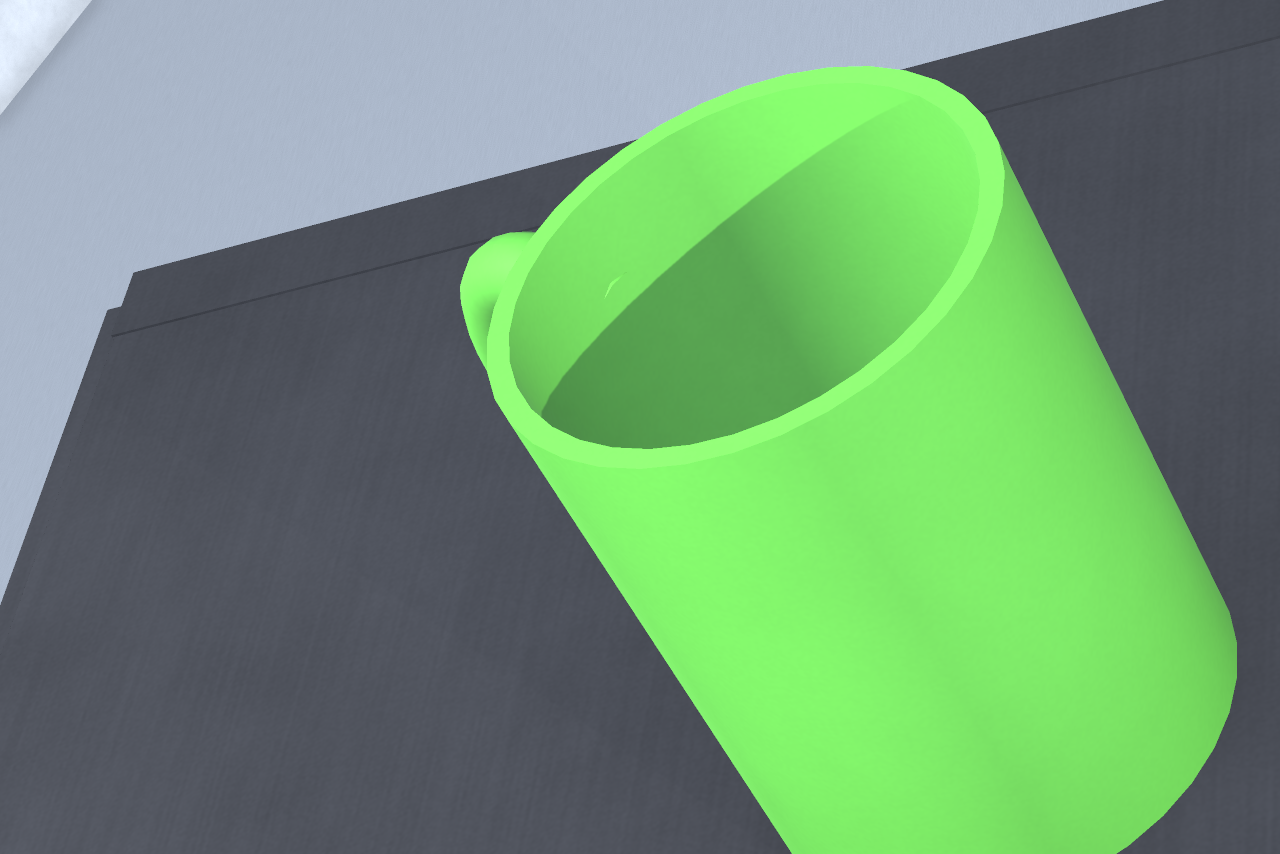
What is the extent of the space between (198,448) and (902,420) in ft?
0.72

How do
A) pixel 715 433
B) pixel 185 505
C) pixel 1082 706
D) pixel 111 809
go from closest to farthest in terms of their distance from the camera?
pixel 1082 706 < pixel 715 433 < pixel 111 809 < pixel 185 505

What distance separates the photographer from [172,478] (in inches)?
22.57

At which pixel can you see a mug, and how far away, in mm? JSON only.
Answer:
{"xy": [890, 523], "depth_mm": 388}

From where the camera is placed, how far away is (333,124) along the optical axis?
11.574 feet

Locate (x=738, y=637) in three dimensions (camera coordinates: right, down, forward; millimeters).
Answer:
(12, 25, 403)

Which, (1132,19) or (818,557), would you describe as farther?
(1132,19)

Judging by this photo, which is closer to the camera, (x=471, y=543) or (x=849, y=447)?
(x=849, y=447)

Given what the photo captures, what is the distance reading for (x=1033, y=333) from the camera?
39.4cm

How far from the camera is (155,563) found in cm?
55.9

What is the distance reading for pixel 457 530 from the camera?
0.53m

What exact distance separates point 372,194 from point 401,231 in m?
2.83

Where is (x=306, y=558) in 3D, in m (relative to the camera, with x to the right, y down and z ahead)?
(-0.053, 0.021, 0.542)

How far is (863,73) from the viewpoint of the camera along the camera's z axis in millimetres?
419

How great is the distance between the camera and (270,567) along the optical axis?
545mm

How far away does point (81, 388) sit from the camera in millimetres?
604

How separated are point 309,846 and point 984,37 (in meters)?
2.71

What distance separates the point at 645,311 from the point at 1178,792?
0.296 ft
